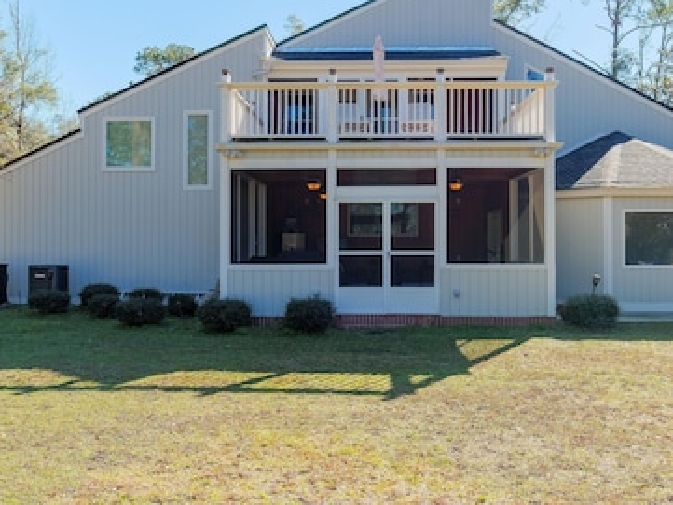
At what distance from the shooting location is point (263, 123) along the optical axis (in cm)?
1097

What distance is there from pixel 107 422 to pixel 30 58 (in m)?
29.7

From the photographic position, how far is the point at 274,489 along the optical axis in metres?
3.80

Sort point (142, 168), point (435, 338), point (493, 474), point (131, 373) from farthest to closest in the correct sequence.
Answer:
point (142, 168), point (435, 338), point (131, 373), point (493, 474)

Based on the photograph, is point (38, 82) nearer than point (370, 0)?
No

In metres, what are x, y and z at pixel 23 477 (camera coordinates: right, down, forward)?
(-2.16, 1.56, 3.93)

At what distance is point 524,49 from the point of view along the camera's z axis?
14398 mm

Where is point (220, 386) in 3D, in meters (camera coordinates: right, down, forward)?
(-1.32, 1.53, 6.48)

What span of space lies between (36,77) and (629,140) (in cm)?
2820

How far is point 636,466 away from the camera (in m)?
4.20

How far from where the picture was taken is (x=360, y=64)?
13432 millimetres

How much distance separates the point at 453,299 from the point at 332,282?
2.21m

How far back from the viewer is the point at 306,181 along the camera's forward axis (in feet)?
40.7

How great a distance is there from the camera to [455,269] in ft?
33.3

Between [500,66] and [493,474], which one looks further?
[500,66]

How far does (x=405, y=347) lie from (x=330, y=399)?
2.83 meters

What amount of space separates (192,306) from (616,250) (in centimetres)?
867

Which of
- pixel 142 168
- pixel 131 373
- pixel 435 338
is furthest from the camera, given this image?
pixel 142 168

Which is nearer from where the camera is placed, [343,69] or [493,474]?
[493,474]

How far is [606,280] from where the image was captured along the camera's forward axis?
11.3 metres

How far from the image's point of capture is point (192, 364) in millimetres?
7586

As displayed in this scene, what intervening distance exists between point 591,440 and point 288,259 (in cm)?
782

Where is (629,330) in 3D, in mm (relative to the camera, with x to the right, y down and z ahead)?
(5077, 1352, 9747)
